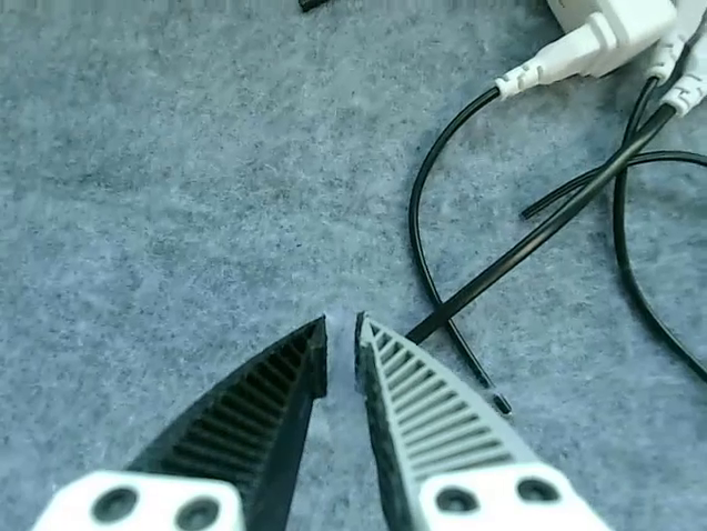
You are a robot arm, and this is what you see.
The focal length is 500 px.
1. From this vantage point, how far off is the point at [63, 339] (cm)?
17.2cm
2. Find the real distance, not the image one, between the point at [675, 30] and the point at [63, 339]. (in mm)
231mm
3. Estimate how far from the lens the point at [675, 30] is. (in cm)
16.7cm
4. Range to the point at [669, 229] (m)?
0.173m
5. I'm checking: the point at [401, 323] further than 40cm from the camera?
No
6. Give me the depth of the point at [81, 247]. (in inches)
7.0in
